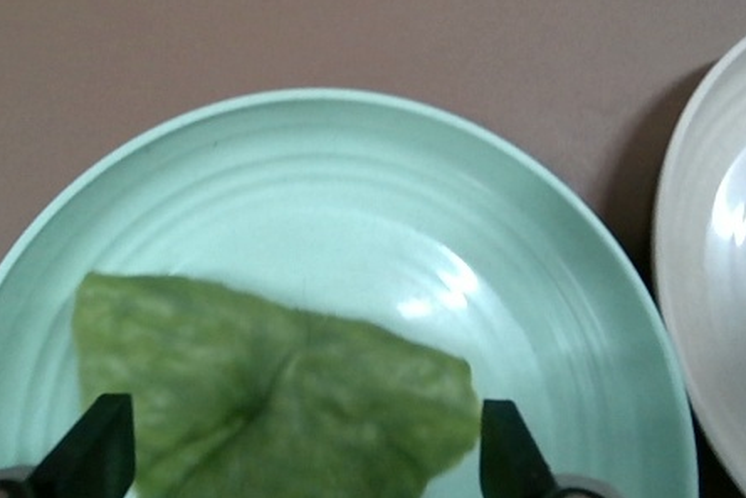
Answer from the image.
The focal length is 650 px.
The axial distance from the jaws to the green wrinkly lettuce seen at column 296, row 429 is 8 mm.
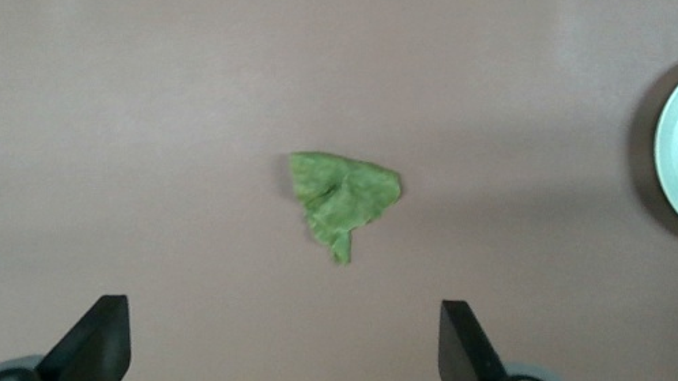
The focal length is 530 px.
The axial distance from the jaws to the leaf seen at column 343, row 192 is 357 mm.
